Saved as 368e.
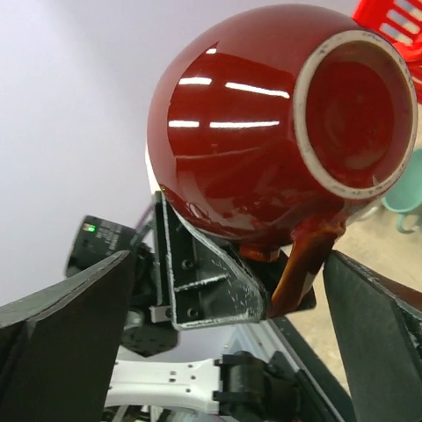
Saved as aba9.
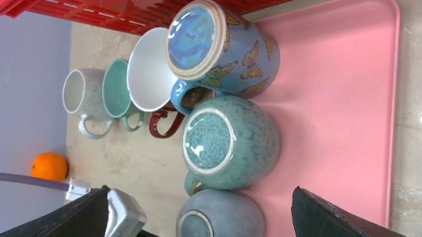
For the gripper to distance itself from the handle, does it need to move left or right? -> right
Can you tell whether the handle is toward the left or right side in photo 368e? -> right
